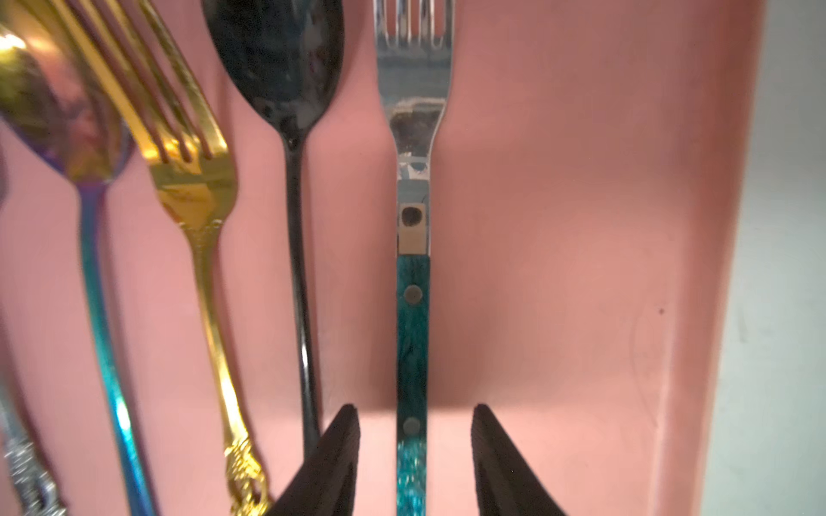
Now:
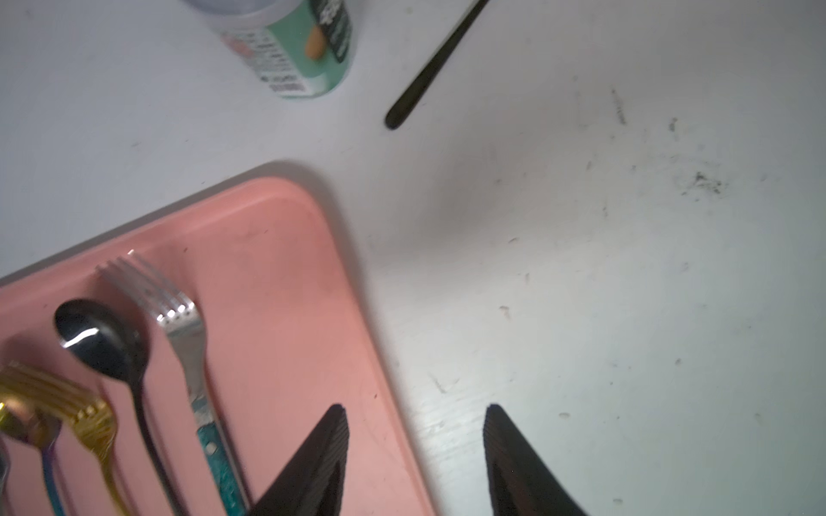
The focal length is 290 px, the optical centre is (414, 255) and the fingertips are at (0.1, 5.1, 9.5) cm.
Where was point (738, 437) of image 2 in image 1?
out of view
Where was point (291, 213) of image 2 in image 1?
out of view
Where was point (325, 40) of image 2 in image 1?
out of view
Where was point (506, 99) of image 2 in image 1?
out of view
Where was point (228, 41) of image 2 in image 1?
out of view
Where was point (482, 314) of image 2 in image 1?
out of view
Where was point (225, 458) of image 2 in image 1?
[424, 317]
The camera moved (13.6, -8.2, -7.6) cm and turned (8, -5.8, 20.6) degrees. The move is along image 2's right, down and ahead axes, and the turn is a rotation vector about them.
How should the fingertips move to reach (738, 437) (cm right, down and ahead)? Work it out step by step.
Same point in image 1: out of view, so can't triangulate
Depth ~ 17.4 cm
Right of the camera ~ 19.5 cm
Down from the camera ~ 10.2 cm
Offset = (right, down, depth) - fingertips = (19.5, 10.2, 17.4) - (0.1, 5.1, 9.5) = (19.4, 5.1, 7.9) cm
Between the fingers? no
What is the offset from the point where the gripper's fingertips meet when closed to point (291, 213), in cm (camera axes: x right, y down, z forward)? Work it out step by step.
Same point in image 1: out of view, so can't triangulate
Depth ~ 17.9 cm
Right of the camera ~ -7.6 cm
Down from the camera ~ -2.4 cm
Offset = (right, down, depth) - fingertips = (-7.6, -2.4, 17.9) - (0.1, 5.1, 9.5) = (-7.7, -7.5, 8.4) cm
Between the fingers? no
